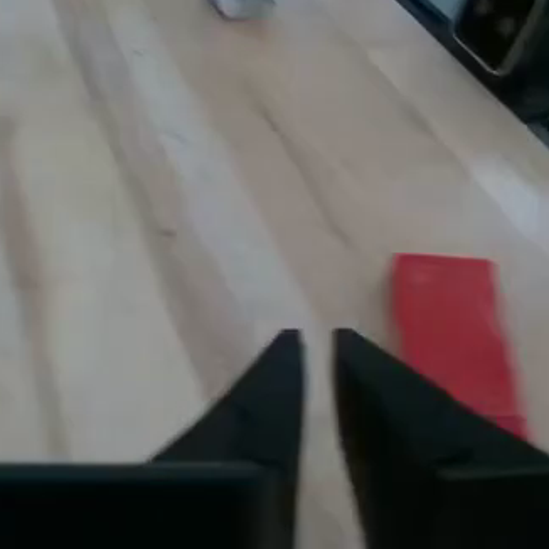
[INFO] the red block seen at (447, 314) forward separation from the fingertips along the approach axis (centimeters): 6.1
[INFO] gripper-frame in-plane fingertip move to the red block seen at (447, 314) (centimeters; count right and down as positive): [+4.9, +2.3]
